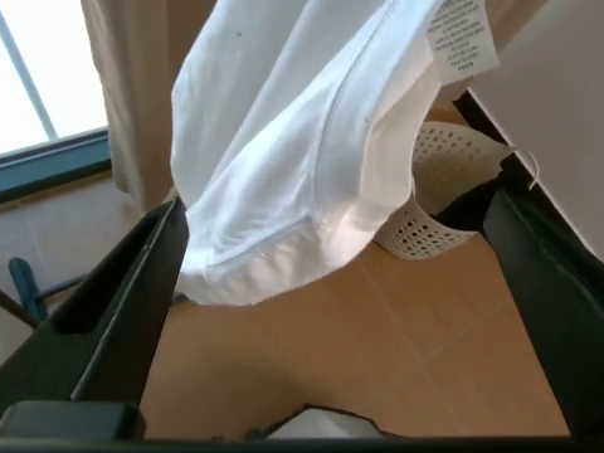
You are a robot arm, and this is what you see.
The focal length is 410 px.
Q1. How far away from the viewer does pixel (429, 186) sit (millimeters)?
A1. 1473 millimeters

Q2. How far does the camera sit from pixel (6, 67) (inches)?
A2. 34.5 inches

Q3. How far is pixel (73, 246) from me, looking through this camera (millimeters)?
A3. 1116 millimeters

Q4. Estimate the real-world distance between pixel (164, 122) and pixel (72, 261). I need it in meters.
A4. 0.495 meters

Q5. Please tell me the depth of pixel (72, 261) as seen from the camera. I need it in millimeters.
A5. 1100 millimeters

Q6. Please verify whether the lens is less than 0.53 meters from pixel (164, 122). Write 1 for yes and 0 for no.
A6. 0

